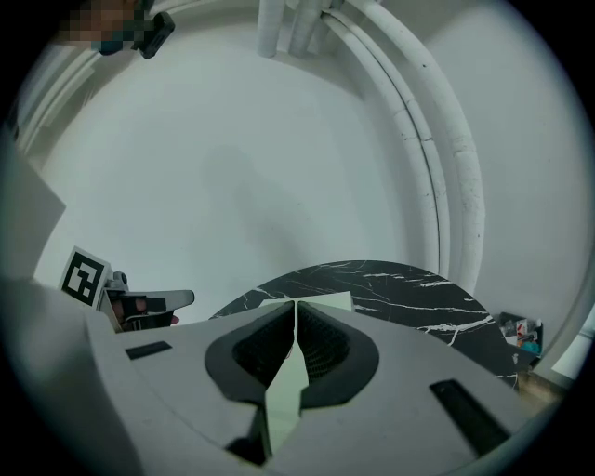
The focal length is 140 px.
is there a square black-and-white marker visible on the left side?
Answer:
Yes, there's a square black-and-white marker on the left.
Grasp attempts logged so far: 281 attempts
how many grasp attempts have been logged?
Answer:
281 attempts
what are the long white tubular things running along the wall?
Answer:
White pipes
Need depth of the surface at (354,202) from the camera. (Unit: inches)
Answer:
approximately 26.4in
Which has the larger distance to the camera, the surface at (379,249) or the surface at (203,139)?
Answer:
the surface at (379,249)
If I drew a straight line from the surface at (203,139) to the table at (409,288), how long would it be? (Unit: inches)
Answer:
approximately 35.8in
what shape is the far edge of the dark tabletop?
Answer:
The far edge of the dark tabletop is curved, like an arc.
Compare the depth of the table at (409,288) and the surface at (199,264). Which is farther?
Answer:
the surface at (199,264)
